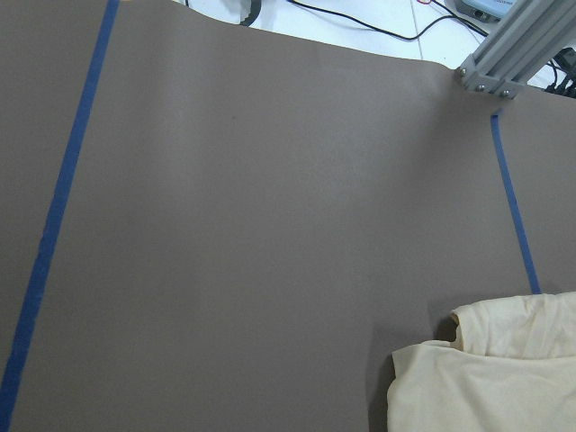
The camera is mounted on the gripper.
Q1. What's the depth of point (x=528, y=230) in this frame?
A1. 0.400 metres

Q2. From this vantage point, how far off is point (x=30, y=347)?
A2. 0.255 metres

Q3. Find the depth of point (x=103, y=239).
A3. 0.293 metres

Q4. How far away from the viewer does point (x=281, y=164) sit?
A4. 0.358 metres

